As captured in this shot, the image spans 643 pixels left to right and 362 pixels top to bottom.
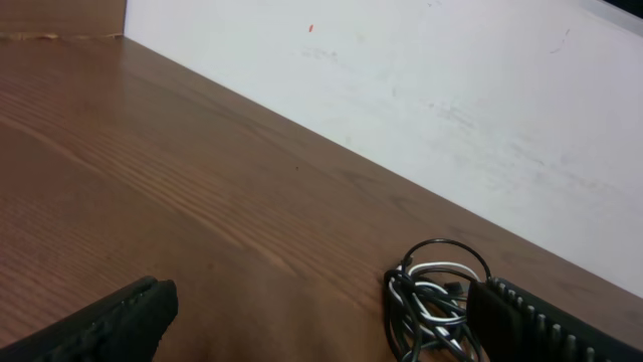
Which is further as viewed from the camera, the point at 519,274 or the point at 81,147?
the point at 519,274

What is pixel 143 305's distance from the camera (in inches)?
3.34

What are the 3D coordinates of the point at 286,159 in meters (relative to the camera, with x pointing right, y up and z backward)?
(-0.055, 0.033, -0.486)

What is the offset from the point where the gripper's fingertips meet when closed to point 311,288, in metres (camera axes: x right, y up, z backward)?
(-0.011, -0.068, -0.216)

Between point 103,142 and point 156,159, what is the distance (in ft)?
0.186

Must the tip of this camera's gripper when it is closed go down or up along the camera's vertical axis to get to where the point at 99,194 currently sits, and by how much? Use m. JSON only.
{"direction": "up", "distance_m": 0.022}

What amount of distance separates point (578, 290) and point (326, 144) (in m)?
0.476

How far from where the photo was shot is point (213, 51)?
22.72 inches

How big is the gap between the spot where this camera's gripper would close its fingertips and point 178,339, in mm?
184

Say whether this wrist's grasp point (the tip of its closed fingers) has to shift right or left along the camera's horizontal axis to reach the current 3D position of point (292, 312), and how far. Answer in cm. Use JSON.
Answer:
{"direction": "left", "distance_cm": 2.6}

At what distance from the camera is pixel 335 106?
0.568 m

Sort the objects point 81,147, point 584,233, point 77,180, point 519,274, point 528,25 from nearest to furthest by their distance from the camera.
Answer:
1. point 77,180
2. point 81,147
3. point 528,25
4. point 519,274
5. point 584,233

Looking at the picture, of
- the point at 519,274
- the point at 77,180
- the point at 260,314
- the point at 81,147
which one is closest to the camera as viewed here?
the point at 260,314

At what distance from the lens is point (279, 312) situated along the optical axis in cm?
27.7

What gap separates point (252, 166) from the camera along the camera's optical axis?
0.435m

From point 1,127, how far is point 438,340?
1.509 feet

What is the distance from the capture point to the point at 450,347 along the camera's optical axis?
0.276 m

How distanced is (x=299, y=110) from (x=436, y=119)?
0.771ft

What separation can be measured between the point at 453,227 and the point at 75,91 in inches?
22.35

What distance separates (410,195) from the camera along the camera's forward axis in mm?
550

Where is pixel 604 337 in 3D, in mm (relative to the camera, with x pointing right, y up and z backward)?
(55, -30, -63)

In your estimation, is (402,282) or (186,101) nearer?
(402,282)

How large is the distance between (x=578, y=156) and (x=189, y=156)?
1.902 feet

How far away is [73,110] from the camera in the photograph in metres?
0.381

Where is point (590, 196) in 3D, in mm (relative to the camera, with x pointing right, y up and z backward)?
(439, -25, -533)

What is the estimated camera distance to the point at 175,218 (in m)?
0.312

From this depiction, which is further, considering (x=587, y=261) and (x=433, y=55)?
(x=587, y=261)
